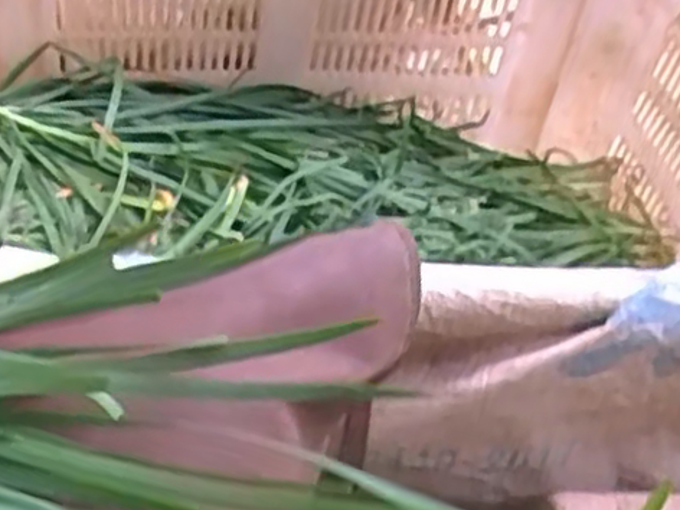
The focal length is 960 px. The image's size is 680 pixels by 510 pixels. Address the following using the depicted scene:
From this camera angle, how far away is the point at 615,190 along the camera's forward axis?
3.011 feet

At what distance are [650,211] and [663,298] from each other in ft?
1.42

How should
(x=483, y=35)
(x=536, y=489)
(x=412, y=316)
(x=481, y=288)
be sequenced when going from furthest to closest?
(x=483, y=35) > (x=536, y=489) > (x=481, y=288) > (x=412, y=316)

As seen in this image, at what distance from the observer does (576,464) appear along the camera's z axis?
1.688 ft

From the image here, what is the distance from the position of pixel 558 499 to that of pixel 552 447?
2.6 cm

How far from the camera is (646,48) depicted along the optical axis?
35.73 inches

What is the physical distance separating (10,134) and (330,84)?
0.32m

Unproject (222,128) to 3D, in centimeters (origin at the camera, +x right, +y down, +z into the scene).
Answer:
(-10.3, -10.7, 82.3)

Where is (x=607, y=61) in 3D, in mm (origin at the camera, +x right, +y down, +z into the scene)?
(237, -174, 932)

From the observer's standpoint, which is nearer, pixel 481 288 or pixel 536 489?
pixel 481 288

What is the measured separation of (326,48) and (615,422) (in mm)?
490

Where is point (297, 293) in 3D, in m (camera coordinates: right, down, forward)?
(-0.017, 0.015, 0.364)

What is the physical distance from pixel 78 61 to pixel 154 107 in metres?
0.08

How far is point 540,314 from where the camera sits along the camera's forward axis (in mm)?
466

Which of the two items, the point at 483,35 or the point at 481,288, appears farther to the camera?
the point at 483,35

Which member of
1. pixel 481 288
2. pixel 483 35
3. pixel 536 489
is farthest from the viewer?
pixel 483 35

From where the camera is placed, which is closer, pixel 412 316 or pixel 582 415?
pixel 412 316

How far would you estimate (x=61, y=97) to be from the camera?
81.7 centimetres

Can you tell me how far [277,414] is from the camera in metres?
0.34

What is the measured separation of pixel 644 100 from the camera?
3.013 ft

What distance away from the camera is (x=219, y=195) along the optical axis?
744 mm

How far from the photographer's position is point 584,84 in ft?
3.10

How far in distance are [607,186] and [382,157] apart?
0.712ft
